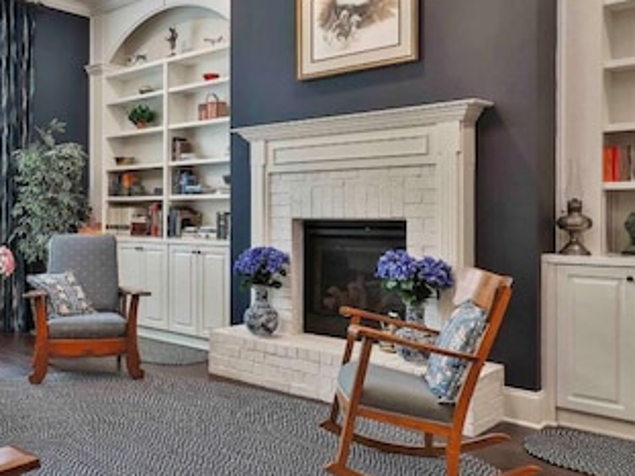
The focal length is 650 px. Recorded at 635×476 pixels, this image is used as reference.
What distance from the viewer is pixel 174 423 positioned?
11.1 feet

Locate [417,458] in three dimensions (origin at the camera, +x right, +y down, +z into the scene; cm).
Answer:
(42, 98, 309)

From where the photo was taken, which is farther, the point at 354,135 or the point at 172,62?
the point at 172,62

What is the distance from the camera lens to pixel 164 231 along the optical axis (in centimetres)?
575

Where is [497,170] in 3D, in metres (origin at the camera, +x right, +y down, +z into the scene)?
(0.95, -0.38, 3.85)

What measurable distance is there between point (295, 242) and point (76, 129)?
3.04m

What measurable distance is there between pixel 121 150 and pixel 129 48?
1.05 meters

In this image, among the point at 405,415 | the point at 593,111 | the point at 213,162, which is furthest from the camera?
the point at 213,162

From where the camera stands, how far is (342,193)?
14.0 feet

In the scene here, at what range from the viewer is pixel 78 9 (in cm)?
615

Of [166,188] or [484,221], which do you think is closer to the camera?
[484,221]

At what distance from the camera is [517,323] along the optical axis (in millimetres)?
3811

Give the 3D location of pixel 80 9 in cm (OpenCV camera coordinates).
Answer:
(-239, -233, 617)

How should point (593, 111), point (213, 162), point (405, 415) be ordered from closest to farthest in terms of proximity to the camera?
point (405, 415) < point (593, 111) < point (213, 162)

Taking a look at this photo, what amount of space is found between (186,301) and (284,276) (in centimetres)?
128

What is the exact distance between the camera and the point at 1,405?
3474 mm

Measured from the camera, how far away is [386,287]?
12.5ft

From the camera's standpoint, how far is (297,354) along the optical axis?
4056 millimetres

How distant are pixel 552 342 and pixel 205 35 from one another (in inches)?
152

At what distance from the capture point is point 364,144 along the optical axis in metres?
4.13

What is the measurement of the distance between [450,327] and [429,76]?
68.8 inches

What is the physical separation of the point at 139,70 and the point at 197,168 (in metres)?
1.18

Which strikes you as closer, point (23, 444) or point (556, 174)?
point (23, 444)
